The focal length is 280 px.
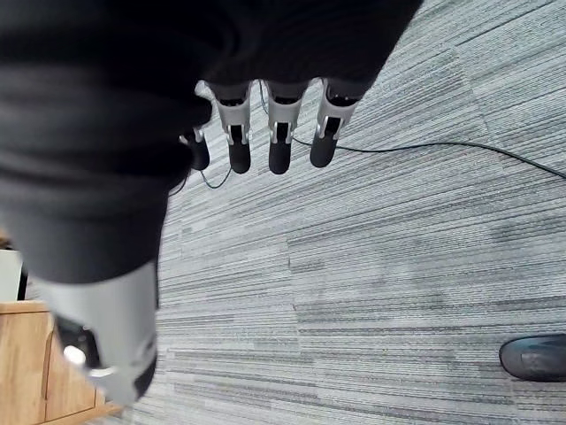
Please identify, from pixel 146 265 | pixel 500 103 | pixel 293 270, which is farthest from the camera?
pixel 293 270

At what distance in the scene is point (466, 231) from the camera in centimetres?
50.9

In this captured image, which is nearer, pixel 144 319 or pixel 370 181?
pixel 144 319

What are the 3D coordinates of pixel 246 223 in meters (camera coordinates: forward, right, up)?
(0.809, -0.089, 0.014)

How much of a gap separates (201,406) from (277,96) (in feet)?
3.108

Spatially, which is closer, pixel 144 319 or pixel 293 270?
pixel 144 319

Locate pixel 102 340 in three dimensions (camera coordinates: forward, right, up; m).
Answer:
(0.065, -0.041, -0.026)

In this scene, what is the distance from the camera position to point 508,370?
1.437 ft

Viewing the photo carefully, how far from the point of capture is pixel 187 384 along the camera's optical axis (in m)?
0.870

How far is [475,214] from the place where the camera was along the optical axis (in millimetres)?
505

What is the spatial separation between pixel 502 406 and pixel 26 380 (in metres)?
1.176

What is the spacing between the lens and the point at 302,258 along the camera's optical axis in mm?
692

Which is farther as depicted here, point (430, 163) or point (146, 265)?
point (430, 163)

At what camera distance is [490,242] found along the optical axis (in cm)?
48.7

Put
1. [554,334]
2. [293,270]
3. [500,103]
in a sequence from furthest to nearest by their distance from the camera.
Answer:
1. [293,270]
2. [500,103]
3. [554,334]

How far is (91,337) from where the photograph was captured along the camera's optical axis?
0.063m

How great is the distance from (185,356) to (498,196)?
0.916 m

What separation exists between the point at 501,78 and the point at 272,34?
2.148ft

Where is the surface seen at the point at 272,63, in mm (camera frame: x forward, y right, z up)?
(74, -1, 44)

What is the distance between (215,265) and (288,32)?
832 millimetres

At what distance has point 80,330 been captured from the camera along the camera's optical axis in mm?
62

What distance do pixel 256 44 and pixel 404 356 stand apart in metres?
0.613

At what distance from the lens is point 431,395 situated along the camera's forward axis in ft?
1.673
